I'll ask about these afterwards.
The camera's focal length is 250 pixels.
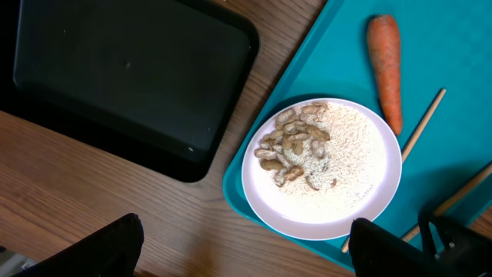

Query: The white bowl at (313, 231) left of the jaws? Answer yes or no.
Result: no
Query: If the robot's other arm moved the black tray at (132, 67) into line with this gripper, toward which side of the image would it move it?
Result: right
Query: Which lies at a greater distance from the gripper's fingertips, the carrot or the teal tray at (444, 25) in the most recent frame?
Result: the teal tray
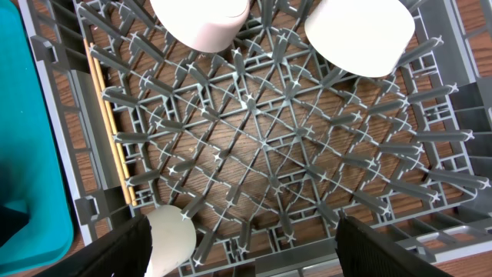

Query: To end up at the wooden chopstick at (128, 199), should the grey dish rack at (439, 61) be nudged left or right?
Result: left
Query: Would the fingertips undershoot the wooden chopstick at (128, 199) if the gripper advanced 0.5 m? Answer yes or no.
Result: no
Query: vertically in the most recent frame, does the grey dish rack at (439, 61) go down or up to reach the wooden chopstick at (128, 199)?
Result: down
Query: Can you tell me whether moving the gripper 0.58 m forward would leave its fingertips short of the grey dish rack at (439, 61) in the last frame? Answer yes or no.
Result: no
